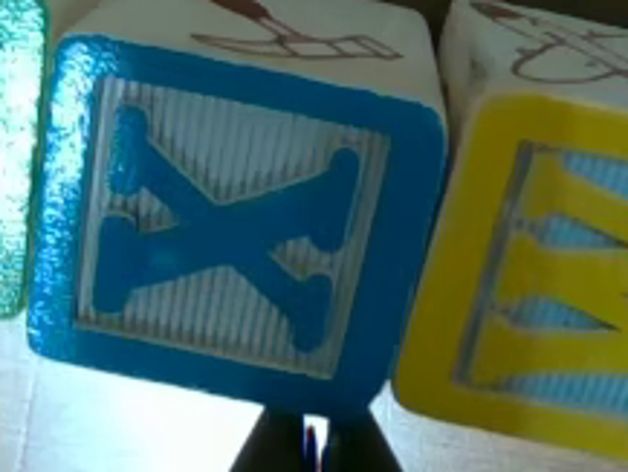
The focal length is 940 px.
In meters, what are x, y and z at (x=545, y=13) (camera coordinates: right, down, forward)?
(0.024, -0.023, 0.094)

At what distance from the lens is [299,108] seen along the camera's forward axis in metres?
0.068

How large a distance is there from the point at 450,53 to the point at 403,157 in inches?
0.86

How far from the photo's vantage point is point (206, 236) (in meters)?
0.073

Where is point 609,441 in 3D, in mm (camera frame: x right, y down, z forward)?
(25, 17, 81)

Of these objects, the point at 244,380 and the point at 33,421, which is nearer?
the point at 244,380

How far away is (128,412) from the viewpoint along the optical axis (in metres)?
0.122

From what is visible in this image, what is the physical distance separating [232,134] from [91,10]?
0.062ft

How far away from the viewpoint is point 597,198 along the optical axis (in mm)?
71

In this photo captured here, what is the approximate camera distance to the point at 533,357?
7.7cm

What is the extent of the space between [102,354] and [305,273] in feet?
0.060

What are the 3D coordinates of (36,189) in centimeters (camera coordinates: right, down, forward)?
(-2.2, -0.4, 7.3)

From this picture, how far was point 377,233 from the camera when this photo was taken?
7.2 centimetres

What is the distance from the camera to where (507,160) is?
7.0 centimetres

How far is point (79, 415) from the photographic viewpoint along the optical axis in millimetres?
122

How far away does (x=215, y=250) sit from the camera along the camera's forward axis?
7.3cm

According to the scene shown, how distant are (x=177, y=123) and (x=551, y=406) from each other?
0.126ft

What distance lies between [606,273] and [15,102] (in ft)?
0.154

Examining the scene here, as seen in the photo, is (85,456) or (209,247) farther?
(85,456)

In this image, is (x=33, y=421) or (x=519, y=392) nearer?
(x=519, y=392)

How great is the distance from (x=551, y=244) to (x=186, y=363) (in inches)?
1.20
